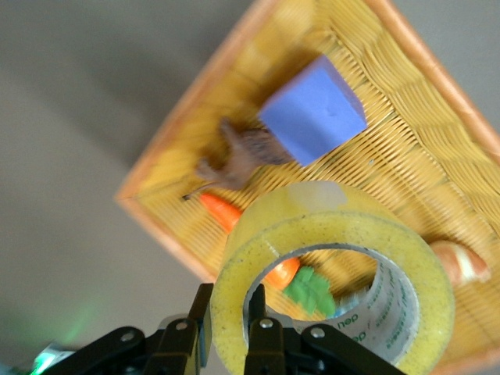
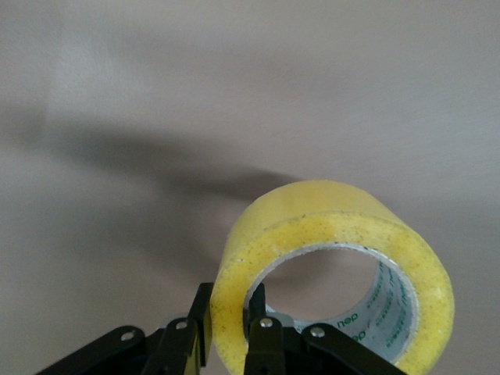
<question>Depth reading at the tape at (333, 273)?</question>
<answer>255 mm</answer>
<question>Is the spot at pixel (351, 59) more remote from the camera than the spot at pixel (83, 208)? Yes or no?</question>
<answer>no</answer>
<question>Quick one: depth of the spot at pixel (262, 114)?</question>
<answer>247 mm</answer>
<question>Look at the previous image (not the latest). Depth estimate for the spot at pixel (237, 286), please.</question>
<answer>134 mm</answer>
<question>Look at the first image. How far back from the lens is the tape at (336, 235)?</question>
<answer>126 mm</answer>
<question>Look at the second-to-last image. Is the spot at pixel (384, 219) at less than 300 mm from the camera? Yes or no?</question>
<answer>yes</answer>
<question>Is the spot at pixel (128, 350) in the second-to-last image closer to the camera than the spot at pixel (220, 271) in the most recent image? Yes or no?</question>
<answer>yes</answer>
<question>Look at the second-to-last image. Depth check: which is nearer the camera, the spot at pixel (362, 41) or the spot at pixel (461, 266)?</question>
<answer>the spot at pixel (362, 41)</answer>
